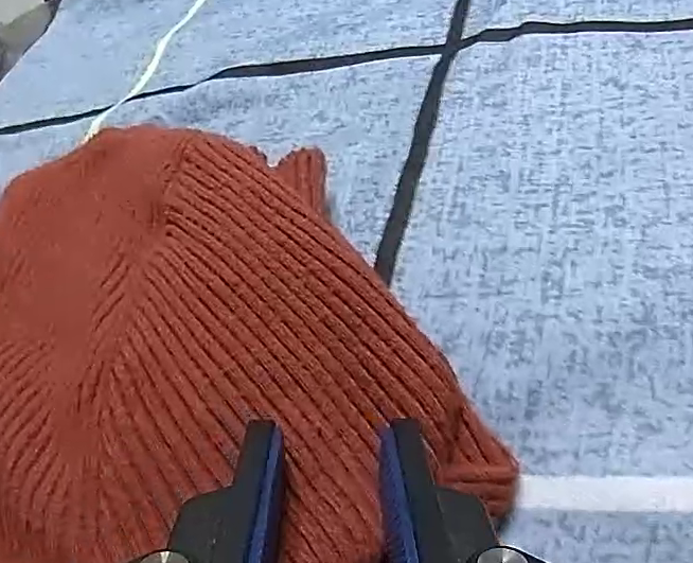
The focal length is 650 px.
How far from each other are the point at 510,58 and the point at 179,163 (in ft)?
0.370

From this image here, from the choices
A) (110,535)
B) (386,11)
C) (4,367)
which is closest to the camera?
(110,535)

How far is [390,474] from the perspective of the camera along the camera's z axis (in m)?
0.107

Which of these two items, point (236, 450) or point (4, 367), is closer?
point (236, 450)

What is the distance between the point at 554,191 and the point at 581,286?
0.033 metres

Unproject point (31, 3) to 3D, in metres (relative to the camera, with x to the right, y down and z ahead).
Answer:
(-0.428, -0.380, 0.759)

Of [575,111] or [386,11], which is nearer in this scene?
[575,111]

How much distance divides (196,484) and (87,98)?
0.884 ft

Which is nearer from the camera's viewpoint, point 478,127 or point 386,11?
point 478,127

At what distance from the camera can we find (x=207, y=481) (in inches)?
4.74

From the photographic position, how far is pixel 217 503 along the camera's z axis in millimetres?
97

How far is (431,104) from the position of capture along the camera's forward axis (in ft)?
0.674

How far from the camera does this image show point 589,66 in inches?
7.39

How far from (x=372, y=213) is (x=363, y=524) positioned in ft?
0.318

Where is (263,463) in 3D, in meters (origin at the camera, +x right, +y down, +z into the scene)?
(-0.014, 0.031, 0.106)

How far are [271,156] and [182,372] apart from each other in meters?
0.105

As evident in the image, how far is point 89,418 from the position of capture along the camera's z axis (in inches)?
5.41

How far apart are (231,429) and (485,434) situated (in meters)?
0.051

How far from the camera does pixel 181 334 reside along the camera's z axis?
14.3 centimetres

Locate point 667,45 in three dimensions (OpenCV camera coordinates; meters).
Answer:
(0.103, -0.075, 0.181)

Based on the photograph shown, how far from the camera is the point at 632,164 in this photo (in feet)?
0.524

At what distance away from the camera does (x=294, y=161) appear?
0.605 ft

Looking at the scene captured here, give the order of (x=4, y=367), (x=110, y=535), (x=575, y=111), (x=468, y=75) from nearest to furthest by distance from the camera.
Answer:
(x=110, y=535) < (x=4, y=367) < (x=575, y=111) < (x=468, y=75)
